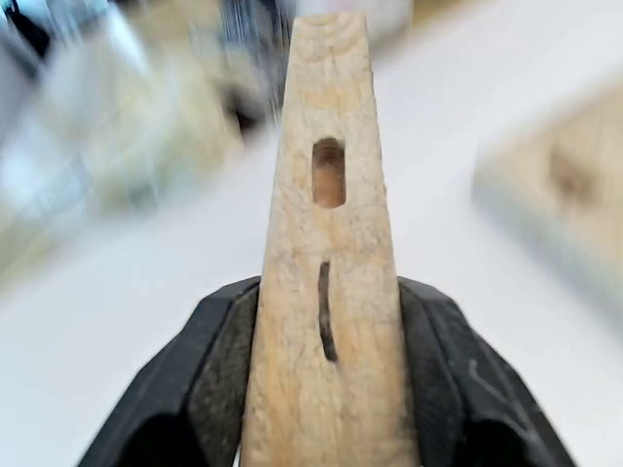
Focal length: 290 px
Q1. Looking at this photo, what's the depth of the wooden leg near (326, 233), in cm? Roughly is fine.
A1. 9

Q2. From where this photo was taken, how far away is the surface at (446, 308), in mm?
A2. 70

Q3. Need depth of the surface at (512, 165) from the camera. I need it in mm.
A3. 224

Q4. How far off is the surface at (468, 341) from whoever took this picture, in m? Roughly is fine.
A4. 0.06

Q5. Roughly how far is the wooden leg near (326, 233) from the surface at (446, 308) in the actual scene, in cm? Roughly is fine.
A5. 4

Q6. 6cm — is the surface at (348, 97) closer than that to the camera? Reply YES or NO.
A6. NO

